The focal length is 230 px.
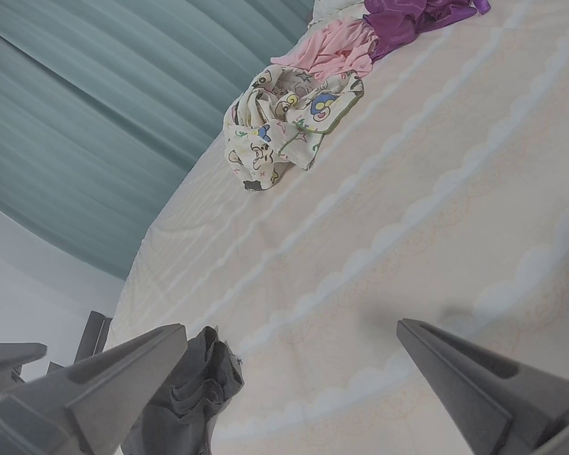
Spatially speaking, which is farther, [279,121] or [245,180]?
[245,180]

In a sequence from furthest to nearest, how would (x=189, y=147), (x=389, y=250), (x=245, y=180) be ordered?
(x=189, y=147) → (x=245, y=180) → (x=389, y=250)

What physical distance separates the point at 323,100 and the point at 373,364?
31.6cm

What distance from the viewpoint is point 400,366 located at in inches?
4.51

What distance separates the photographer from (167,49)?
3.516 feet

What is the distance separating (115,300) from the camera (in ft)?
6.979

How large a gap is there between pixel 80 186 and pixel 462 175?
2319 millimetres

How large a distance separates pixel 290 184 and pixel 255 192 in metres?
0.095

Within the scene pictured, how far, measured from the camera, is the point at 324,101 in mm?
301

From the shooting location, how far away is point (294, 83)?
12.89 inches

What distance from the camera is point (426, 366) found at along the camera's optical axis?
0.068m

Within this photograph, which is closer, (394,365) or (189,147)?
(394,365)

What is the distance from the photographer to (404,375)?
110mm

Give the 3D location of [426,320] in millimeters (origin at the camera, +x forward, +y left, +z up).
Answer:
(117, -79, -53)

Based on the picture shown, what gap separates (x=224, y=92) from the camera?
1313 mm

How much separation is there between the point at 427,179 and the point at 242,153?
26.4 centimetres

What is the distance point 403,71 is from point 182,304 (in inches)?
19.39

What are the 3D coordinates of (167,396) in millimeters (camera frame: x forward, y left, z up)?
(233, 139, -206)

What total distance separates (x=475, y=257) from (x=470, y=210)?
1.20 inches

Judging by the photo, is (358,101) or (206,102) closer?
(358,101)

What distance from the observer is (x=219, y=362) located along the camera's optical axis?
22.0 cm

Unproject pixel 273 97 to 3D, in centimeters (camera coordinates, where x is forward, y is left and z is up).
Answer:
(31.3, 1.7, 18.9)

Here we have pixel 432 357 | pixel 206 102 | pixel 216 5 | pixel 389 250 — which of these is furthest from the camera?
pixel 206 102
